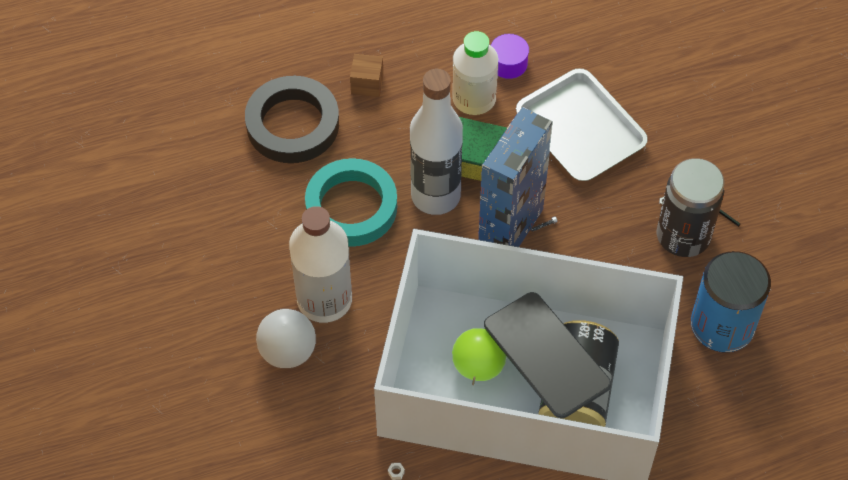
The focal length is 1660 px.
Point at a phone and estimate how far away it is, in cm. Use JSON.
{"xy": [547, 355], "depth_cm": 180.2}
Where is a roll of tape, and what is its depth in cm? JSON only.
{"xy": [363, 175], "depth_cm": 199.8}
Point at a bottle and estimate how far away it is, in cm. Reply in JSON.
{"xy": [475, 75], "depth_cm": 199.5}
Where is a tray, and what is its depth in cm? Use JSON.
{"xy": [586, 128], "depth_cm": 204.9}
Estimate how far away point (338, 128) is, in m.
2.050
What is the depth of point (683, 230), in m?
1.902
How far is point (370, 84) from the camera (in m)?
2.057
